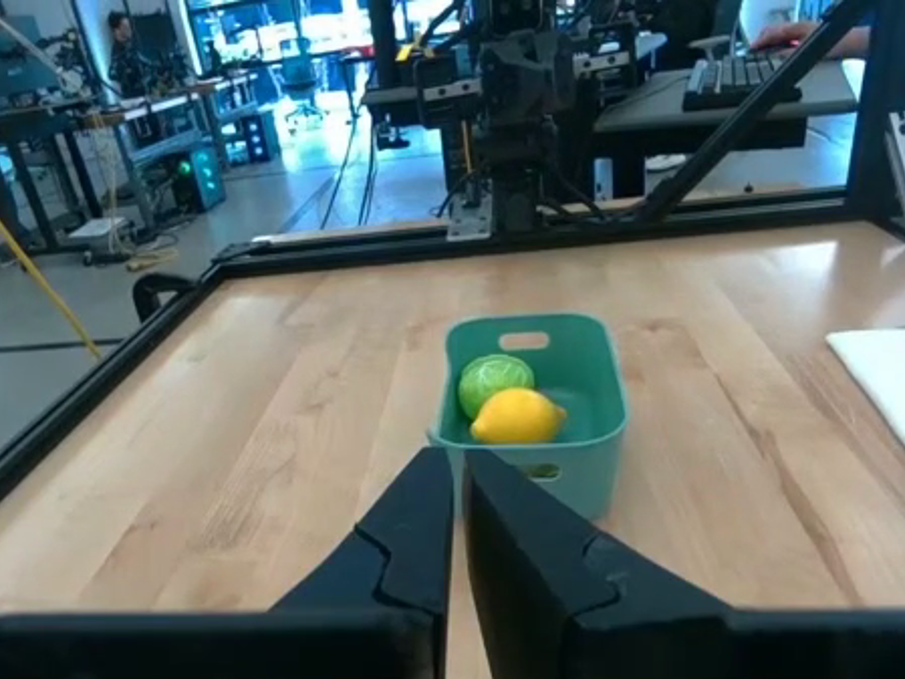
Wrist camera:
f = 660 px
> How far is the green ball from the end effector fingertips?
30.2 centimetres
